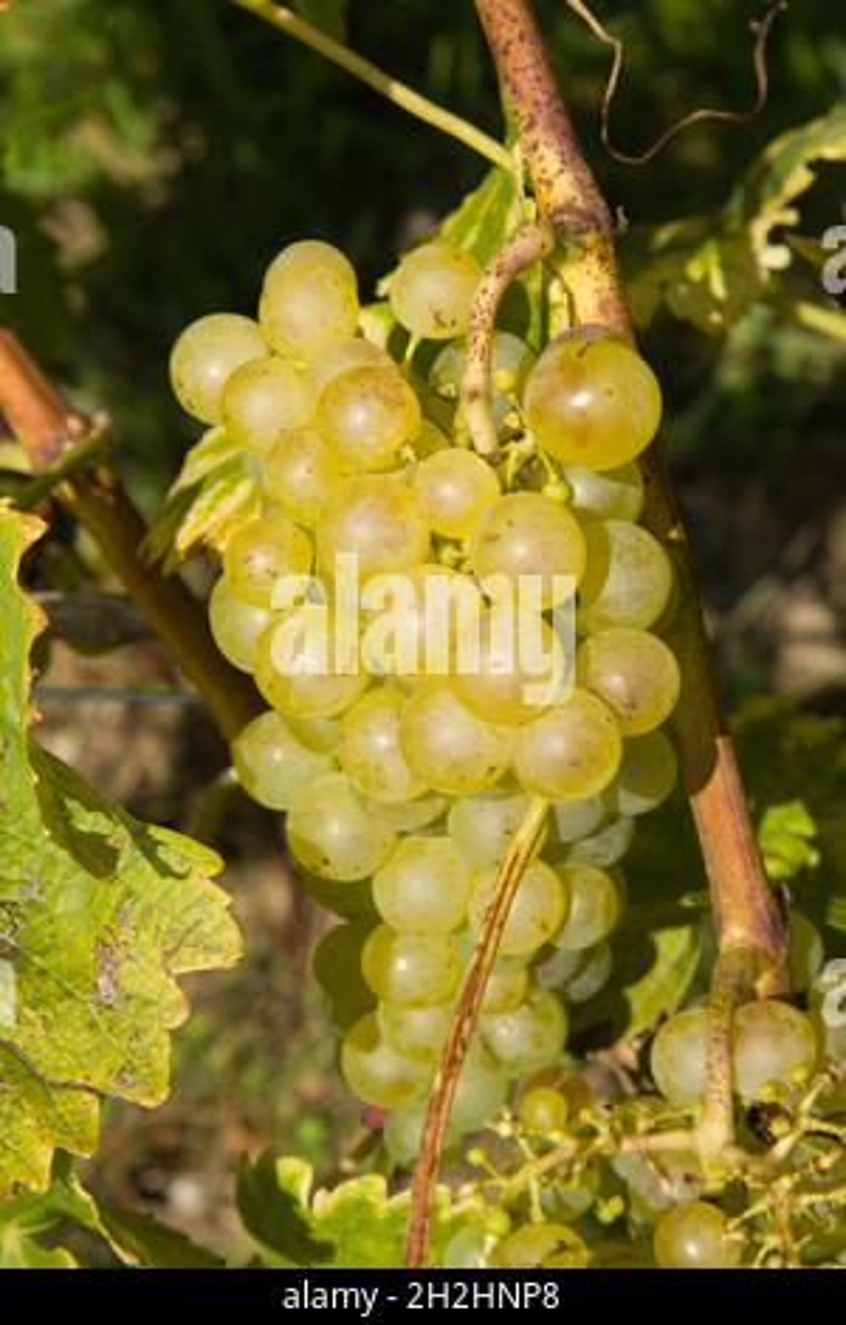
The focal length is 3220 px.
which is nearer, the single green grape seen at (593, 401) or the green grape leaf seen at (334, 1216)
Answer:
Closer: the single green grape
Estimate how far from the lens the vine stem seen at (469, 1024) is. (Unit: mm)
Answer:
About 412 millimeters.
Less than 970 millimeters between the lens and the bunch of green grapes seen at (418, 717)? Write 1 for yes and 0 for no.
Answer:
1
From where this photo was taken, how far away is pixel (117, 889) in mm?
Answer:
That's 433 millimeters.
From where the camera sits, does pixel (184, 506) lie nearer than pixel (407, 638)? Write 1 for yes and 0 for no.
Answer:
0
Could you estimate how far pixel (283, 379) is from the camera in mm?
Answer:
Depth: 433 millimeters.
